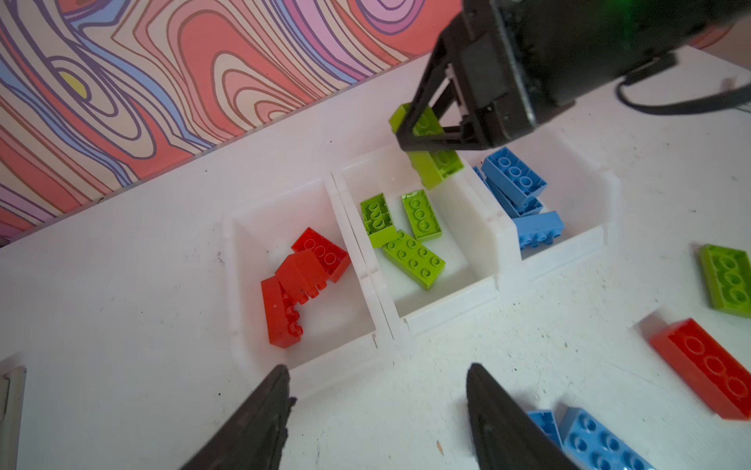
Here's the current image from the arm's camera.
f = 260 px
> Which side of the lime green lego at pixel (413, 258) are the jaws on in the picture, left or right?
left
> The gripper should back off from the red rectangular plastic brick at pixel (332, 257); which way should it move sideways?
right
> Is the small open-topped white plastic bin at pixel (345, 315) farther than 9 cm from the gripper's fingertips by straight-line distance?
yes
